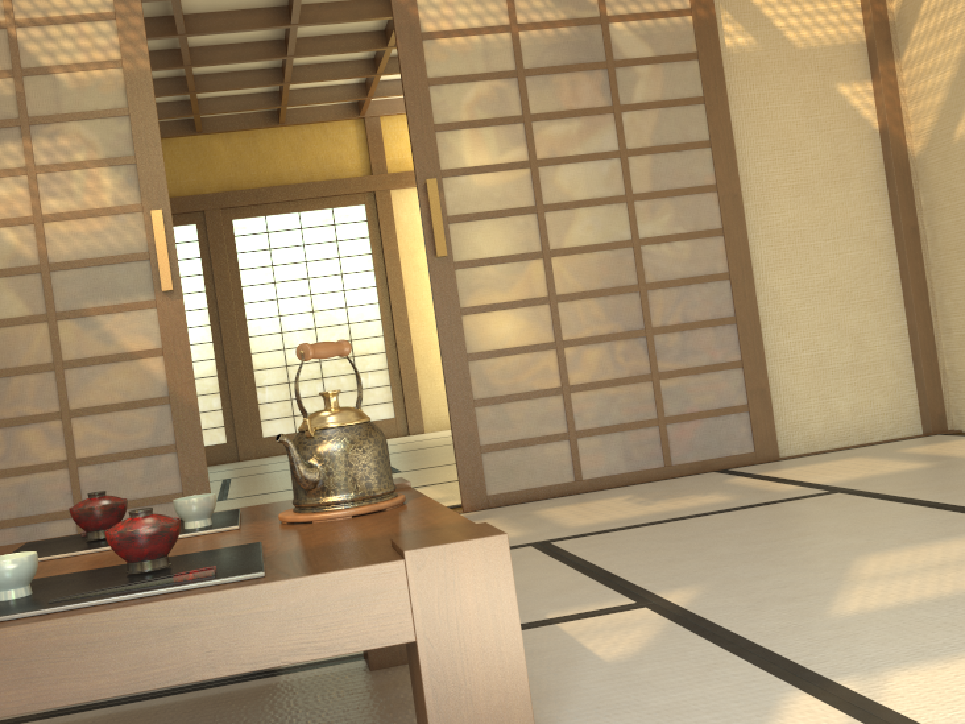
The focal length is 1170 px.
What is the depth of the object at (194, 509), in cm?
204.9
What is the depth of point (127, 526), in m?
2.187
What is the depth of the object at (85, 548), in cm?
208.7
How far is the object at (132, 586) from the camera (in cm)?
144.9
